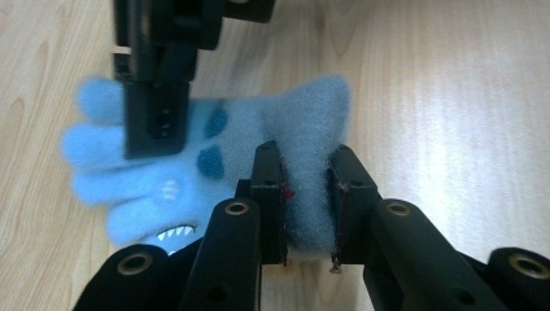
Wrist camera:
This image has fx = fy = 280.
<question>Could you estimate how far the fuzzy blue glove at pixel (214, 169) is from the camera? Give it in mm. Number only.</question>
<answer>106</answer>
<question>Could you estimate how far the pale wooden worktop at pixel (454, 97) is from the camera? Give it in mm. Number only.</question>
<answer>139</answer>
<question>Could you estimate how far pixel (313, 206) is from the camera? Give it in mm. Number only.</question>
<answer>84</answer>
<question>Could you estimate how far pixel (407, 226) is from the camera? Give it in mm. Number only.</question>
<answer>65</answer>
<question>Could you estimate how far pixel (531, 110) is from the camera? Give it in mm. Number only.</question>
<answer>131</answer>
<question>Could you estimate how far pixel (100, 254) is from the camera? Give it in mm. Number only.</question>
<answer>147</answer>
